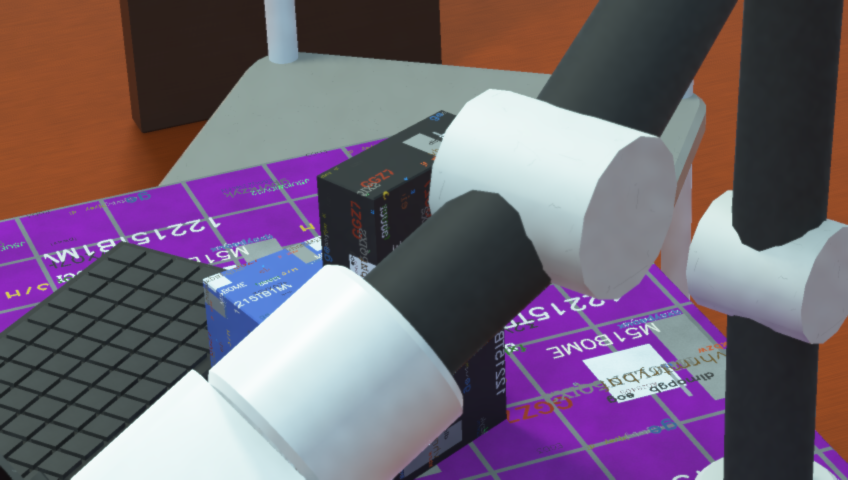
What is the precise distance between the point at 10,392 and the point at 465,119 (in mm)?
586

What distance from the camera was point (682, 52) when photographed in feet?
2.90

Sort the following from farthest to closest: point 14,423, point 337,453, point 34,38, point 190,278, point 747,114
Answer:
point 34,38
point 190,278
point 14,423
point 747,114
point 337,453

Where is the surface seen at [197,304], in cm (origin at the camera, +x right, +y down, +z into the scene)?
(-12.8, 3.6, 143.4)

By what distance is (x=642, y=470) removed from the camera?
4.281 feet

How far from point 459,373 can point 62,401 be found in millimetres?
217

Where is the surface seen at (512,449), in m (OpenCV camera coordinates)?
(0.046, 0.109, 1.326)

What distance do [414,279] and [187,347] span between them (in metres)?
0.59

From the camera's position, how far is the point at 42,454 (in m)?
1.31

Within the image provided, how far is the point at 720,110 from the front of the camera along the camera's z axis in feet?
10.79

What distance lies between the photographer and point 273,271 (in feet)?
4.42

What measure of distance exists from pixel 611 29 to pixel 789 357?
0.33 m

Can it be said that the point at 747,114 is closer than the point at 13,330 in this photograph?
Yes

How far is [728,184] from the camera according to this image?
311.7 centimetres

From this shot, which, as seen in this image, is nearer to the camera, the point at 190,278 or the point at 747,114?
the point at 747,114

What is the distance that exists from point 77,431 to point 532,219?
22.35 inches

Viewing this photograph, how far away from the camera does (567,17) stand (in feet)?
11.66

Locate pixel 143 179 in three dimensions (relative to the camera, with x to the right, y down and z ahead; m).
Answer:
(-0.352, -0.076, 3.189)

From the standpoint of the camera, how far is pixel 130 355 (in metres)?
1.39

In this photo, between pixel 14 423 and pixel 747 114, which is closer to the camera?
pixel 747 114

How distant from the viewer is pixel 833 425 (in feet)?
8.71

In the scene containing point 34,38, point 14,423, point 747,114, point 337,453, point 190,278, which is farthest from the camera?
point 34,38

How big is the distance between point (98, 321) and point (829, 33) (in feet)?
1.64
